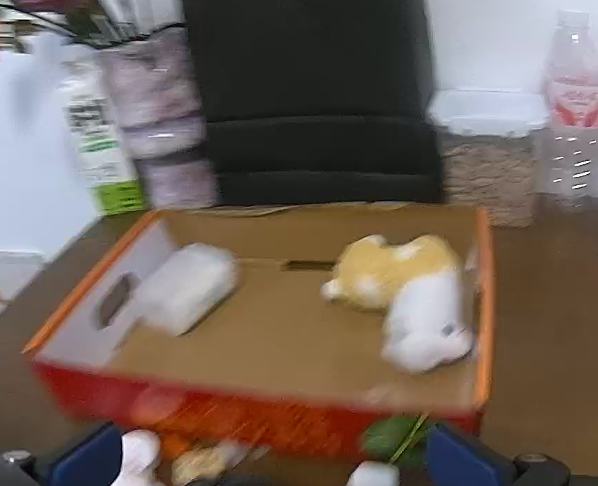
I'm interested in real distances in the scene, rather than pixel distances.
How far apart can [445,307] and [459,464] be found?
268 millimetres

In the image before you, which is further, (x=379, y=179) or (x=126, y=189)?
(x=126, y=189)

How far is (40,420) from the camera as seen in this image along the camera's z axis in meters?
0.390

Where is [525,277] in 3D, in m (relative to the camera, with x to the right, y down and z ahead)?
(0.209, 0.027, 0.447)

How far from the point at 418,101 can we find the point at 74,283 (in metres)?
0.436

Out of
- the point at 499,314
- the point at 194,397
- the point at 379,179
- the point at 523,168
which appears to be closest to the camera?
the point at 194,397

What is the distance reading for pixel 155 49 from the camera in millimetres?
546

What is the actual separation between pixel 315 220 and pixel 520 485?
0.418m

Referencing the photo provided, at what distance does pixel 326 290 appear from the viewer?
440 mm

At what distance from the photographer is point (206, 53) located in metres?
0.532

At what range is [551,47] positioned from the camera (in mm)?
490

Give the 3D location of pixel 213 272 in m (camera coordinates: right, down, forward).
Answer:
(-0.080, 0.027, 0.478)

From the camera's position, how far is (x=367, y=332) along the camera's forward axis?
1.375ft

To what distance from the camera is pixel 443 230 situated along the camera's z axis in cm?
44.9

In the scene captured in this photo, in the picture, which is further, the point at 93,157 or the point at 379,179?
the point at 93,157

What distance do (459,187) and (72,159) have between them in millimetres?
652

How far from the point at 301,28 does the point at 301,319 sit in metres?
0.281

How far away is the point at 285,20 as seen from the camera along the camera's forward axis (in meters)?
0.483

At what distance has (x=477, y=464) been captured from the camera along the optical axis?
10.0cm

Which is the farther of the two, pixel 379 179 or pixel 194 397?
pixel 379 179

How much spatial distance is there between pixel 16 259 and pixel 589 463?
1.159 m

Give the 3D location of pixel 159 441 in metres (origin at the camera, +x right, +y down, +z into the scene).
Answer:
(-0.103, 0.144, 0.350)

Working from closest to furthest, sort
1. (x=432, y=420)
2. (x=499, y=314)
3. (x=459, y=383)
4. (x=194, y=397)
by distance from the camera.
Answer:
(x=432, y=420) → (x=194, y=397) → (x=459, y=383) → (x=499, y=314)
